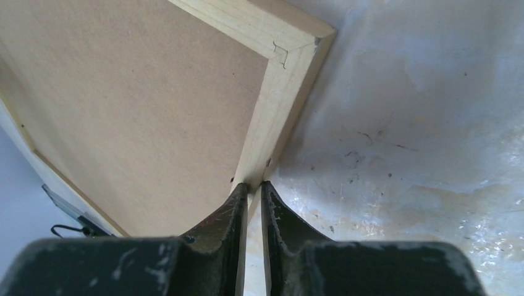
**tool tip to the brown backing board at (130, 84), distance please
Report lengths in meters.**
0.107 meters

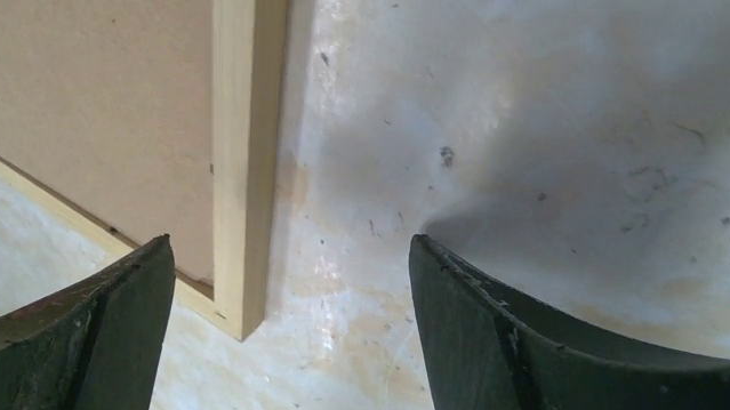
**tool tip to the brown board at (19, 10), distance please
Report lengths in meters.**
0.166 meters

